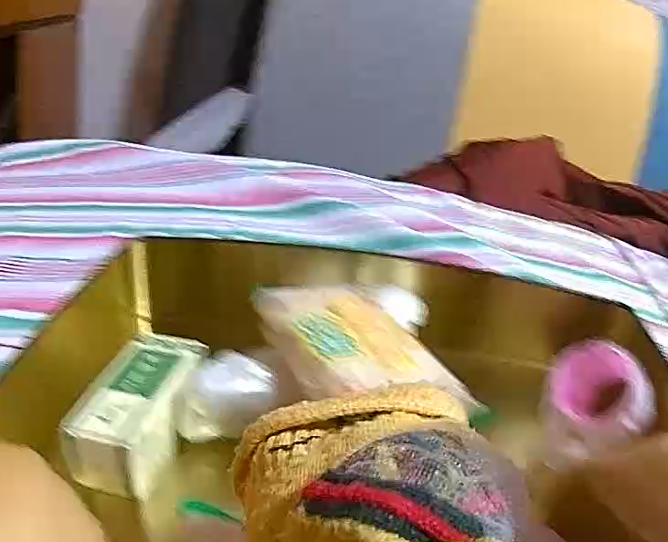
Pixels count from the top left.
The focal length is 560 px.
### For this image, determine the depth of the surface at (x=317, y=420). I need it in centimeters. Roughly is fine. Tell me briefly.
It's 10 cm away.

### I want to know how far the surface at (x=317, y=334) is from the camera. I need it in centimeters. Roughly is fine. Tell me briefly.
Maybe 20 cm.

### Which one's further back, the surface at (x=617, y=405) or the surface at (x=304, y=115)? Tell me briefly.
The more distant is the surface at (x=304, y=115).

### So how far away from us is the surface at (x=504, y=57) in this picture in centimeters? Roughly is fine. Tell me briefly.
Its depth is about 96 cm.

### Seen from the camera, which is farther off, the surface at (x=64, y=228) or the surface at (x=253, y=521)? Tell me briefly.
The surface at (x=64, y=228) sits farther back.

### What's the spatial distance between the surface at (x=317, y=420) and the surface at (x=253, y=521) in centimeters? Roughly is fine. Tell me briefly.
It's about 2 cm.

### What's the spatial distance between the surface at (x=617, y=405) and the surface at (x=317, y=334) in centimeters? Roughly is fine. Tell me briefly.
~11 cm

